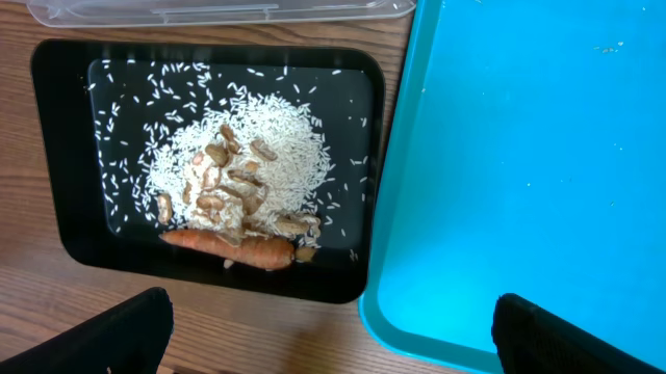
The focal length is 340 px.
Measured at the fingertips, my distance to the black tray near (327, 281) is 202 mm.
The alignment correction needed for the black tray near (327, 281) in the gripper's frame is 6 mm left and 128 mm down.
